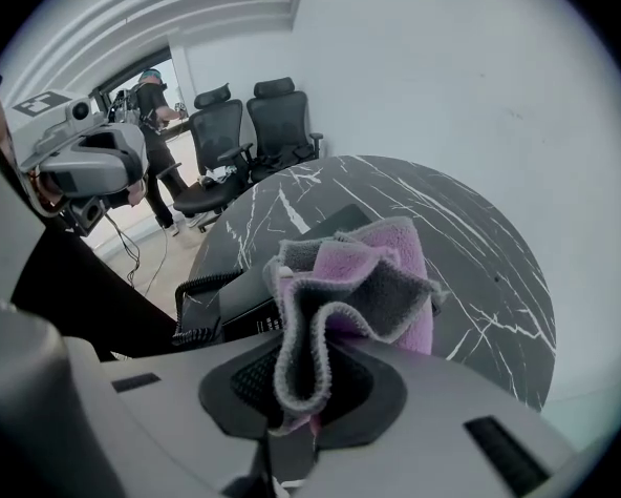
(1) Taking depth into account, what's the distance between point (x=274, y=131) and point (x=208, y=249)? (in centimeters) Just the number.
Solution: 137.6
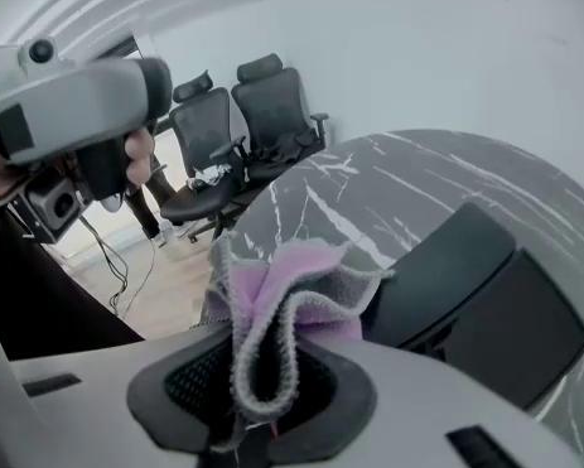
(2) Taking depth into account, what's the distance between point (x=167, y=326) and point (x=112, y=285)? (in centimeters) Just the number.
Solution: 93.3
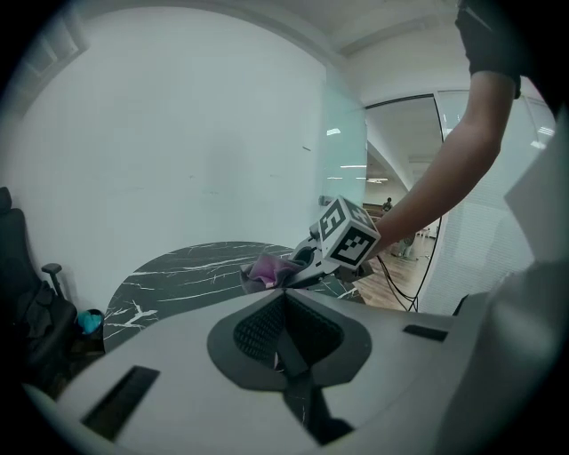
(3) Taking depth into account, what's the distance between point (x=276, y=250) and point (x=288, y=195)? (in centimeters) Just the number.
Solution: 43.2
